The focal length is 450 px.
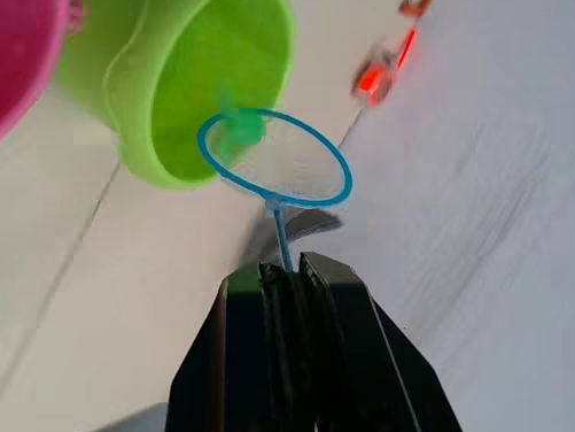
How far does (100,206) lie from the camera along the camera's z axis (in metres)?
0.289

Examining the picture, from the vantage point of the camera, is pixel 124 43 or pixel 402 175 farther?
pixel 402 175

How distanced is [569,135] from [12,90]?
638mm

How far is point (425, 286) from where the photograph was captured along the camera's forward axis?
0.635 m

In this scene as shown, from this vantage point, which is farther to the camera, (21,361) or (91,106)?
(21,361)

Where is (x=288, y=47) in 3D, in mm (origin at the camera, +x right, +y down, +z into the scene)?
(0, -84, 227)

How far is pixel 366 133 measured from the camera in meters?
0.665

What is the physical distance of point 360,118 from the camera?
66.6 centimetres

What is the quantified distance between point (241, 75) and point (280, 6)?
46mm

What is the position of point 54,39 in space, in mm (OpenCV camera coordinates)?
(-69, -52, 129)

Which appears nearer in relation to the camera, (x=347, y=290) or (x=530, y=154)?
(x=347, y=290)

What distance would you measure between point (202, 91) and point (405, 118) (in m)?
0.467

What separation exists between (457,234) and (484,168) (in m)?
0.096

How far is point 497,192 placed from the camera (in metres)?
0.611

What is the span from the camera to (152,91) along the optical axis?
164 mm

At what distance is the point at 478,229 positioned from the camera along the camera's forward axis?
2.024ft

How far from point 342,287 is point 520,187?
608mm

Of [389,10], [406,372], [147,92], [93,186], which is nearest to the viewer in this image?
[406,372]

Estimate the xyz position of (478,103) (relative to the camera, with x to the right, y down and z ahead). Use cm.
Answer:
(25.5, -15.0, 62.3)

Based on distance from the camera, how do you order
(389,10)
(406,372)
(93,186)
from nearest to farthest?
(406,372) → (93,186) → (389,10)

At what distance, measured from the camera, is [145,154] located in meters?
0.181

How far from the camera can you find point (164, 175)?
19.6cm

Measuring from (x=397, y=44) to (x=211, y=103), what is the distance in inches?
16.79
